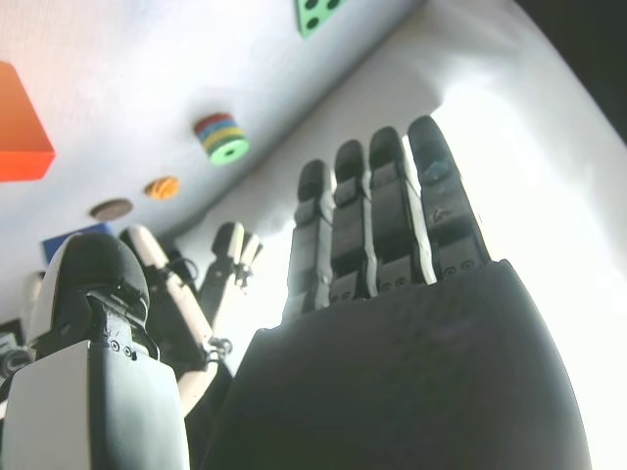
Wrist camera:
- How far is pixel 212,219 from me, looking through this camera (metres)?
= 0.586
- Which is closer: pixel 589,189, pixel 197,21?
= pixel 197,21
- Which of pixel 151,23 or pixel 443,26 is the shorter distance from the camera?
= pixel 151,23
- For this image, determine the depth of pixel 280,169. (Unit: metres)
= 0.488
- the depth at pixel 313,41 (metres)?
= 0.304
- Report the point-to-point distance between pixel 589,189 and pixel 313,41. (Unit: metres)
= 0.292
- Tell me the distance between pixel 151,23 and pixel 280,169. (Unit: metres)
= 0.290
